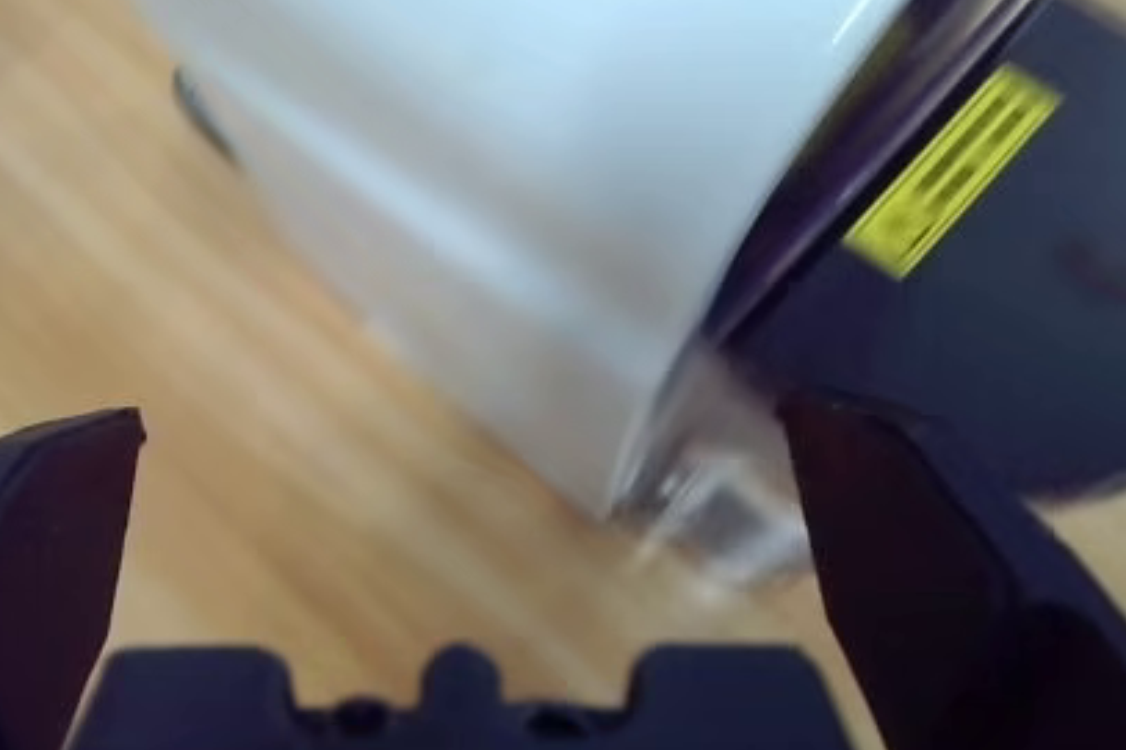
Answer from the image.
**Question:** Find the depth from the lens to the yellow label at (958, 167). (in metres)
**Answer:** About 0.145m.

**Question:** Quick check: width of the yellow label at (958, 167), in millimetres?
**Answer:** I'd estimate 13mm.

